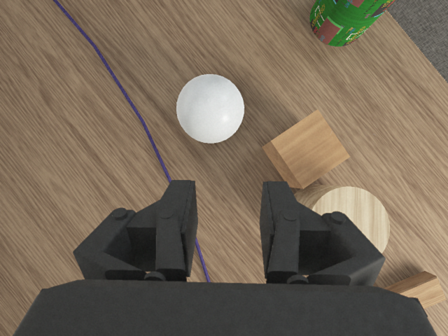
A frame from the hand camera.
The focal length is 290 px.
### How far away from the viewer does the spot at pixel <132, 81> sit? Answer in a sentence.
Looking through the camera, the spot at pixel <132, 81> is about 270mm away.

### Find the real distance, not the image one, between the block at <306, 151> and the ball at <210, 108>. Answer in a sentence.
The ball at <210, 108> lies at a distance from the block at <306, 151> of about 82mm.

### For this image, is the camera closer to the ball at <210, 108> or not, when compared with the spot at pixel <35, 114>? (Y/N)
Y

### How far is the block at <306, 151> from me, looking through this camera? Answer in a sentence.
The block at <306, 151> is at a depth of 226mm.

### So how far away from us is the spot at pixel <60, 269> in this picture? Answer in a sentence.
Seen from the camera, the spot at pixel <60, 269> lies at a depth of 262mm.

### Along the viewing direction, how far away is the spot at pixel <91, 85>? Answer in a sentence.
By my estimate, the spot at pixel <91, 85> is 269mm from the camera.

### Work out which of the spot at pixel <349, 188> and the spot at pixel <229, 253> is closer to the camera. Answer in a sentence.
The nearer to the camera, of the spot at pixel <349, 188> and the spot at pixel <229, 253>, is the spot at pixel <349, 188>.

